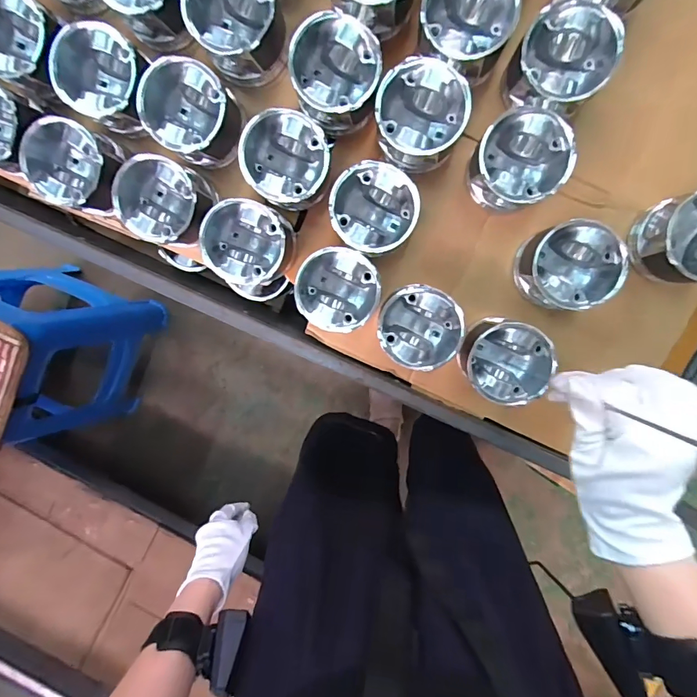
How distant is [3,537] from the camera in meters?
1.083

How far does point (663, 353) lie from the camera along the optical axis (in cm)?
51.8

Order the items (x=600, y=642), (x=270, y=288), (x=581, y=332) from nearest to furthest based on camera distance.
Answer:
(x=600, y=642) → (x=581, y=332) → (x=270, y=288)

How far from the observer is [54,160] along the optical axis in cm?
49.6

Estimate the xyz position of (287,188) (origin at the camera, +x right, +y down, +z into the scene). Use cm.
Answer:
(-6.6, -17.5, 46.2)

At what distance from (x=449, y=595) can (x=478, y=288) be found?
1.145ft

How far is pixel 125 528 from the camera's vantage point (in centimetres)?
106.2

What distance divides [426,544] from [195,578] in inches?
10.66

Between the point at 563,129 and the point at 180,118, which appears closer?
the point at 563,129

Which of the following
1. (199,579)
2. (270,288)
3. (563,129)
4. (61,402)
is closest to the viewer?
(563,129)

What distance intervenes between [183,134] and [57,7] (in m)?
0.243

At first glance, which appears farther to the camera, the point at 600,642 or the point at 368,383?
the point at 368,383

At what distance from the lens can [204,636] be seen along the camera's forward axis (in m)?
0.421

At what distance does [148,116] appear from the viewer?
454mm

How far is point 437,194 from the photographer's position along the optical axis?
20.34 inches

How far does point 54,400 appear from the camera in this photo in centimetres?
123.6

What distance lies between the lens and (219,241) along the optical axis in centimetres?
50.3

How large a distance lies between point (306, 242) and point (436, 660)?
45.7 cm

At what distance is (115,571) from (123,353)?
56.8cm

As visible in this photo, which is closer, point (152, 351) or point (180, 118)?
point (180, 118)

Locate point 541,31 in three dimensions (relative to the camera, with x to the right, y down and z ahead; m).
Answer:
(0.193, -0.317, 0.423)

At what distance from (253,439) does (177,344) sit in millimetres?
368

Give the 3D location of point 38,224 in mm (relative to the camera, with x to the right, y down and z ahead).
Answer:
(-409, -163, 557)
